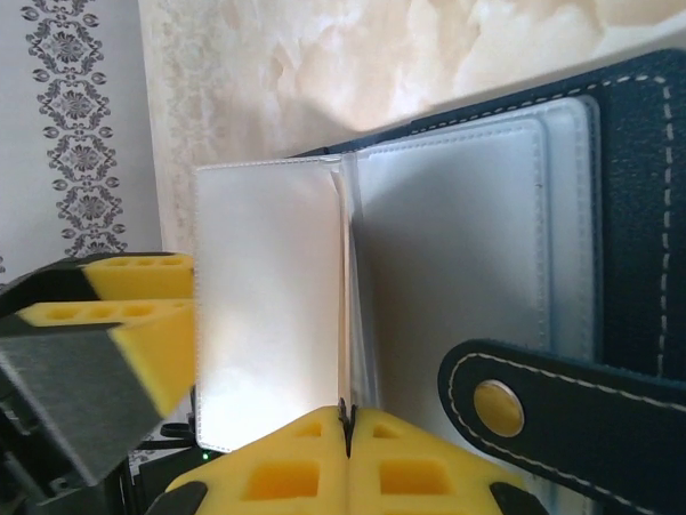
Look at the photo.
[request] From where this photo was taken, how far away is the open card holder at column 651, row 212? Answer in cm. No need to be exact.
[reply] The depth of the open card holder at column 651, row 212 is 6 centimeters.
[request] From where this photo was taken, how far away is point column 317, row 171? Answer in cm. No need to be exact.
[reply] Relative to the camera, point column 317, row 171 sits at a depth of 13 centimeters.
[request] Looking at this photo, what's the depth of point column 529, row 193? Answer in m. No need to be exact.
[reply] The range from the camera to point column 529, row 193 is 0.08 meters.
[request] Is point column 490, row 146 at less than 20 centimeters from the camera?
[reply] Yes.
